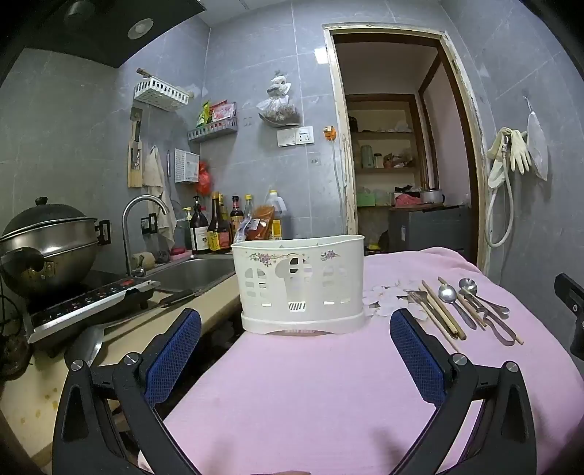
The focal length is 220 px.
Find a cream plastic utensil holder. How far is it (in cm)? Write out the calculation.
Location: (299, 285)
Edge pixels: (239, 291), (363, 283)
Apparent size = √((363 - 239)² + (291 - 283)²) = 124 px
True size ≈ 17.5 cm
Depth = focal length × true size / apparent size = 220 × 17.5 / 124 = 31.0 cm
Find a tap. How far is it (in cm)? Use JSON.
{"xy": [126, 234], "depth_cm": 54.1}
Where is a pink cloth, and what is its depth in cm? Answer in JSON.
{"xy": [310, 384], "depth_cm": 19.5}
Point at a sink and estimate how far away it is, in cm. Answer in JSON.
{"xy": [193, 272], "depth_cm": 85.3}
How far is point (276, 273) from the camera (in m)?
0.29
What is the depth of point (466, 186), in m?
1.16
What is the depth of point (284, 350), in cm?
26.2
